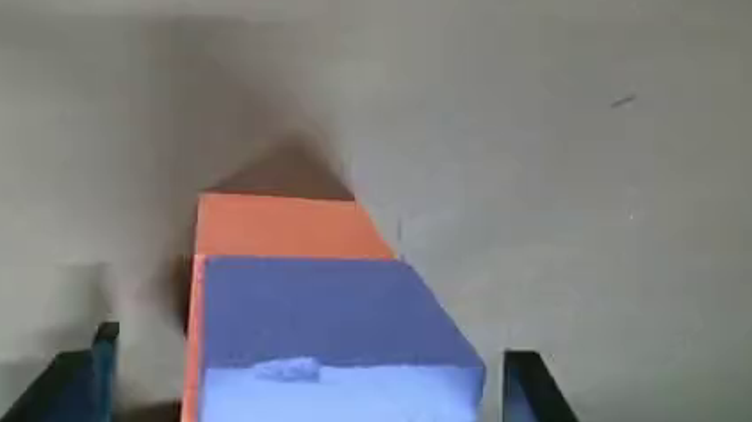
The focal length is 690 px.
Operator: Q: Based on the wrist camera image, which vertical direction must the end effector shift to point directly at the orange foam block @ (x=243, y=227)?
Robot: Up.
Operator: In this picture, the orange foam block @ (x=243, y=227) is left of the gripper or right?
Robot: Left.
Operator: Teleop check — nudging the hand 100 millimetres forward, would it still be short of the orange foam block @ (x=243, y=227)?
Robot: No.
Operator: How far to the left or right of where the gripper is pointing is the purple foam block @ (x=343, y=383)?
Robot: 9 millimetres right.
